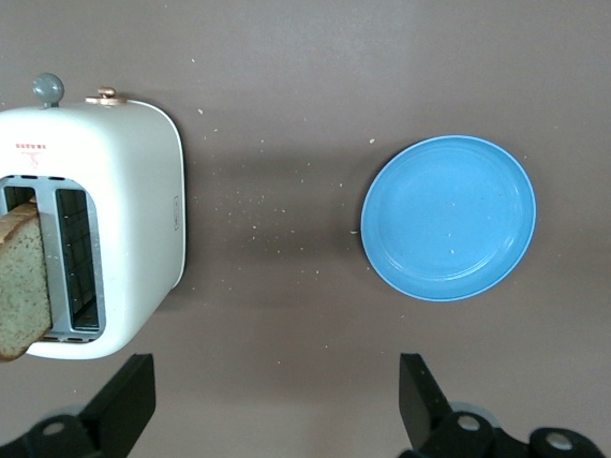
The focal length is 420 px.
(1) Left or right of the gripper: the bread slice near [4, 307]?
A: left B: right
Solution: A: left
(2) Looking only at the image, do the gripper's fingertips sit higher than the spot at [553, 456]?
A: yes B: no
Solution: A: yes
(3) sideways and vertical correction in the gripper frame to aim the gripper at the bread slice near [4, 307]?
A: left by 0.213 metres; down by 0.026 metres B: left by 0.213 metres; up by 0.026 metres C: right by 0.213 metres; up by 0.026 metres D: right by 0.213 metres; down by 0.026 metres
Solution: A: left by 0.213 metres; down by 0.026 metres
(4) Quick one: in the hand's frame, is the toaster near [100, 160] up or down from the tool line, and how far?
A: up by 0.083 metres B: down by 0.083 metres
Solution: A: up by 0.083 metres
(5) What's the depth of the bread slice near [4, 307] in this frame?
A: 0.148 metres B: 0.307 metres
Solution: B: 0.307 metres
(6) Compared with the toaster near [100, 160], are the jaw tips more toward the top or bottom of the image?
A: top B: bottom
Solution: B: bottom
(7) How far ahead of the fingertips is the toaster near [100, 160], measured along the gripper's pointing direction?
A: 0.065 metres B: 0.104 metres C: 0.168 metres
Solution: C: 0.168 metres
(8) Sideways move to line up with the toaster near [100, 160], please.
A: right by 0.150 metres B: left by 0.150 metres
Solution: B: left by 0.150 metres
